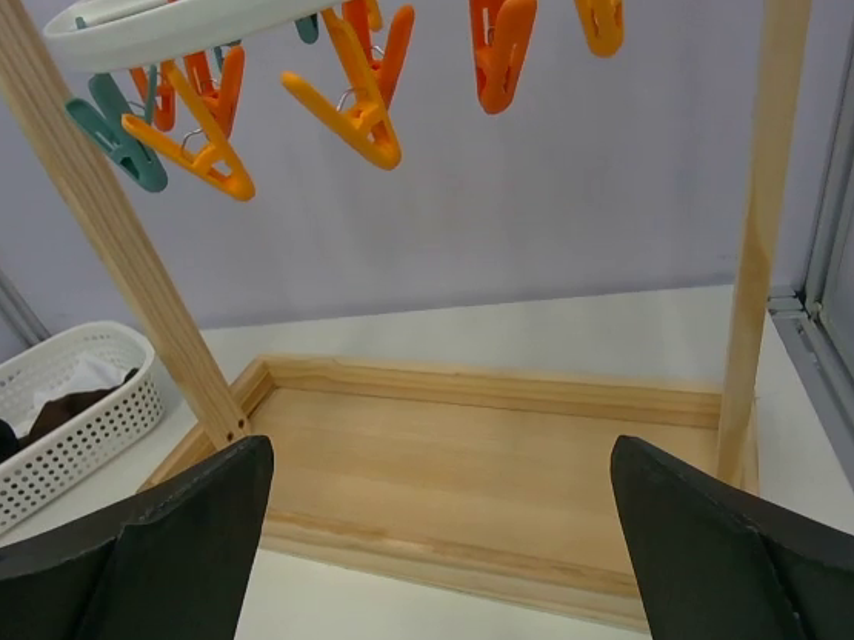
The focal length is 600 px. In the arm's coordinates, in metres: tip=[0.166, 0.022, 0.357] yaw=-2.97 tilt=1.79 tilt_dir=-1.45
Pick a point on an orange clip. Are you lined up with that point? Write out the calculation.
Orange clip: pixel (605, 39)
Where the gripper would land if it went straight down: below the picture
Gap right in the picture ≈ 0.084 m
Gap up in the picture ≈ 0.188 m
Picture right, in the arm's axes = (cos(yaw), sin(yaw)) = (cos(-2.97), sin(-2.97)) = (-0.985, -0.171)
Picture up, in the arm's axes = (-sin(yaw), cos(yaw)) = (0.171, -0.985)
Move = gap right * picture right + gap up * picture up = 0.084 * (-0.985, -0.171) + 0.188 * (0.171, -0.985) = (-0.051, -0.200) m
Goal = tip + move = (0.166, 0.022) + (-0.051, -0.200) = (0.115, -0.178) m
Length of the move = sqrt((-0.051)^2 + (-0.200)^2) = 0.206 m
Lined up (within 0.02 m)? 0.206 >= 0.02, so no
